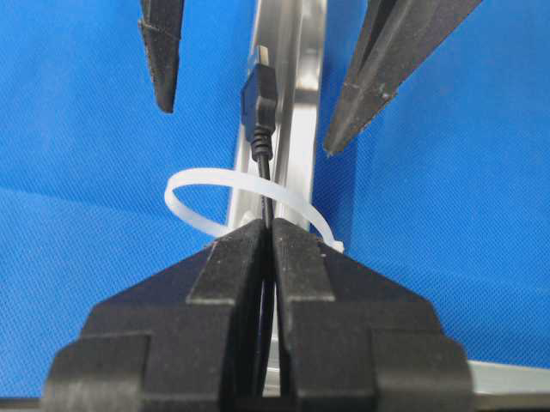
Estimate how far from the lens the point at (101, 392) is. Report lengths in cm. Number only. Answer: 6.6
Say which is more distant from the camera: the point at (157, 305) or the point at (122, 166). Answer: point at (122, 166)
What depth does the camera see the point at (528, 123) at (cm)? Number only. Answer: 26.8
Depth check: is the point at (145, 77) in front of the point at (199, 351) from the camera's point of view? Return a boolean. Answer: false
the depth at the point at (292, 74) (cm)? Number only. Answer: 23.0
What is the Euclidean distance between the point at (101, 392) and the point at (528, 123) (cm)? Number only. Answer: 25.6
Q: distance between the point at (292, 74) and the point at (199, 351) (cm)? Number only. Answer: 17.3
